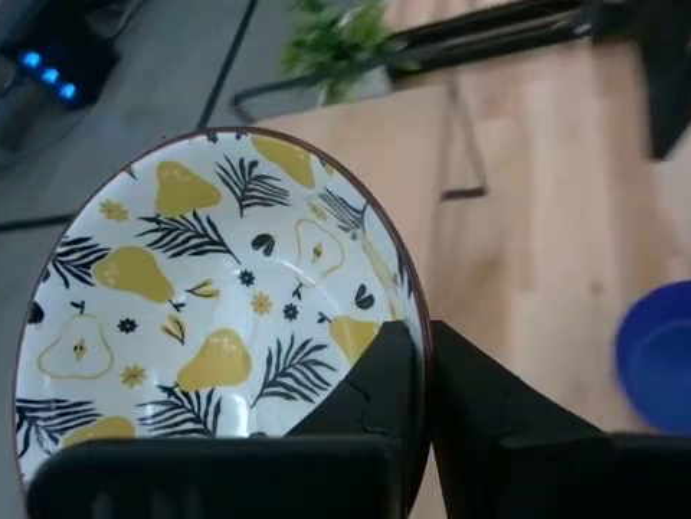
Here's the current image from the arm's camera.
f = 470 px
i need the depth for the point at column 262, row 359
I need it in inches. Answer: The point at column 262, row 359 is at a depth of 5.7 inches.
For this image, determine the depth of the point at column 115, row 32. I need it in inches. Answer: The point at column 115, row 32 sits 157.4 inches from the camera.
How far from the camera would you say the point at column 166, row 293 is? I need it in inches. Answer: From the viewpoint of this photo, the point at column 166, row 293 is 6.1 inches away.
